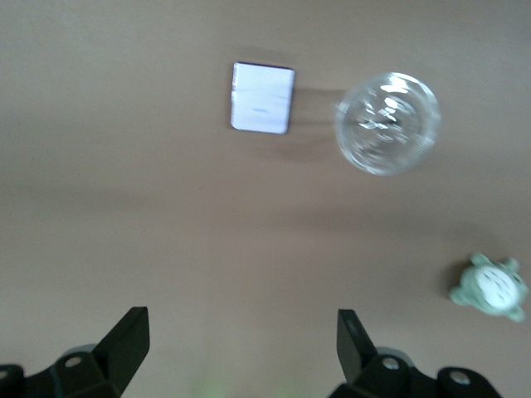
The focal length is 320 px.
[request] In the camera's frame, what displacement brings the phone at pixel <262, 87> to where the pale green plush at pixel <491, 288> is? Give left/right, up/down and forward/back. (in centimetres)
[reply] 34.8 right, then 28.3 down, then 6.2 forward
[request] Is the phone too wide to be grasped by fingers that can open only to 3.7 centimeters? Yes or no?
[reply] Yes
